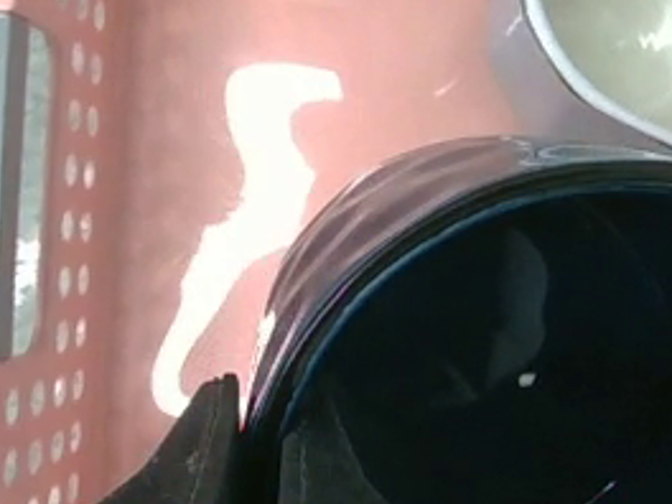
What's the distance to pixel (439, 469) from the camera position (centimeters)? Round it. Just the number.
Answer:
20
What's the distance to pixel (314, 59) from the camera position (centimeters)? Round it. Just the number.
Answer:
33
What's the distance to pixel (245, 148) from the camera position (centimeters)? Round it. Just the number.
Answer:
33
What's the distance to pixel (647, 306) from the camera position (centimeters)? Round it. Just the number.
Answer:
19
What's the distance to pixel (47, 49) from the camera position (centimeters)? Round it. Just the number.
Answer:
28
